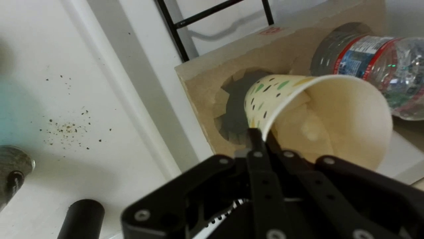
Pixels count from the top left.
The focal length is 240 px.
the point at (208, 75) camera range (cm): 22
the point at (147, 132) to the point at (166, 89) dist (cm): 6
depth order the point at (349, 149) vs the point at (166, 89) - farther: point at (166, 89)
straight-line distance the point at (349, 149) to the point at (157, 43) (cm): 24
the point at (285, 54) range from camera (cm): 23
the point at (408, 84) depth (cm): 18
